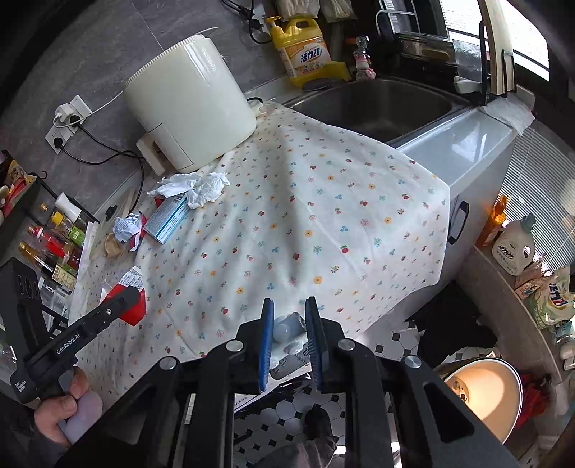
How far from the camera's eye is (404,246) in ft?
0.673

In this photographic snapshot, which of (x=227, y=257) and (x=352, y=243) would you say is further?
(x=227, y=257)

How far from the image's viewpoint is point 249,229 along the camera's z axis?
0.261m

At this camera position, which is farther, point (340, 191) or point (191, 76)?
point (191, 76)

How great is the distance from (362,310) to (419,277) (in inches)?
4.34

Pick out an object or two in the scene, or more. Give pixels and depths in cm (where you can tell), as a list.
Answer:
- yellow detergent bottle (302, 50)
- red carton (134, 309): 15.6 cm
- silvery blister pack (287, 332): 11.9 cm
- steel sink (377, 104): 47.7 cm
- round cream bucket (482, 392)
- cream air fryer (190, 104): 30.3 cm

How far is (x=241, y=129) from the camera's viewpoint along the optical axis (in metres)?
0.383

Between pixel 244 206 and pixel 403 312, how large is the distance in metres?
0.659

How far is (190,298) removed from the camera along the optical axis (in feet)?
0.774

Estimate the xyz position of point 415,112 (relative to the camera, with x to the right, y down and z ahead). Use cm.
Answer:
(31.4, -32.8, 39.9)

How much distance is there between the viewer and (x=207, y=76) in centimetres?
28.1

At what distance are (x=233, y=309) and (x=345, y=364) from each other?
156mm

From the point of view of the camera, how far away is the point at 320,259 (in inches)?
7.89

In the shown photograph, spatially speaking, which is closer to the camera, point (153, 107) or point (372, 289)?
point (372, 289)

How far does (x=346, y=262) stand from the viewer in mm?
195

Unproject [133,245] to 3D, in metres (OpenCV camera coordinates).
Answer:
(-0.271, -0.002, 0.322)

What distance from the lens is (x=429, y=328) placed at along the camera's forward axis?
0.833 m

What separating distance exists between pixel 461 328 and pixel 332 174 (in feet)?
3.391
